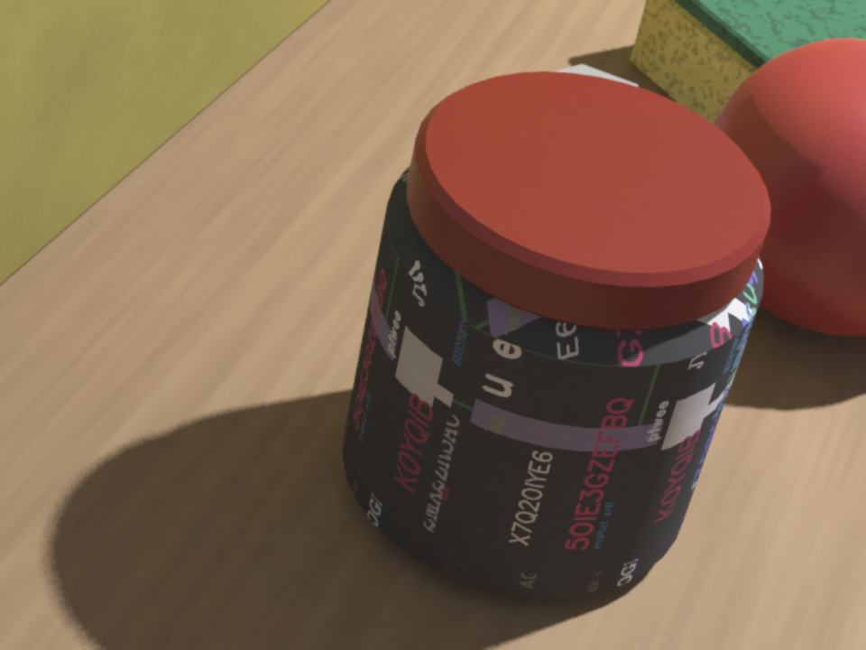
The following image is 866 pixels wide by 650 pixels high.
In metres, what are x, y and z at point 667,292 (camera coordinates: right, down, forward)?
(0.047, -0.006, 0.391)

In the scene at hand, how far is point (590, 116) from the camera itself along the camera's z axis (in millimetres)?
430

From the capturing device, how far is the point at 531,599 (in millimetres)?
446

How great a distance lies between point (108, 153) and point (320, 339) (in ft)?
0.261

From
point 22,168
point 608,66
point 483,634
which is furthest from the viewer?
point 608,66

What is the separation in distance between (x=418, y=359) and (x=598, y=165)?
0.186 feet

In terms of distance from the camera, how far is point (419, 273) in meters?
0.407

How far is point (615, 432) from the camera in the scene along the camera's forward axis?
0.408 meters

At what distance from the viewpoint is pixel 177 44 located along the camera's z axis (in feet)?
1.768

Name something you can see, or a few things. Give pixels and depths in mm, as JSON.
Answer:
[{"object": "jar", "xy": [552, 331], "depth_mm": 395}]

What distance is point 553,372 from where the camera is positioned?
0.397 metres

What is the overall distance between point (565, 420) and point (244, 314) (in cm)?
13.1

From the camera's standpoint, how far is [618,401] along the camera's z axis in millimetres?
403

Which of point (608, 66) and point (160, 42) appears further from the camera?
point (608, 66)

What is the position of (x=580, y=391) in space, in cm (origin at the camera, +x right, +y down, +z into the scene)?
(3.0, 1.4, 40.0)

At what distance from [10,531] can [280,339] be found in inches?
3.80

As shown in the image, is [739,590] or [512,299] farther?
[739,590]

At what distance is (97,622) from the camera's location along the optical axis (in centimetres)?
41.9
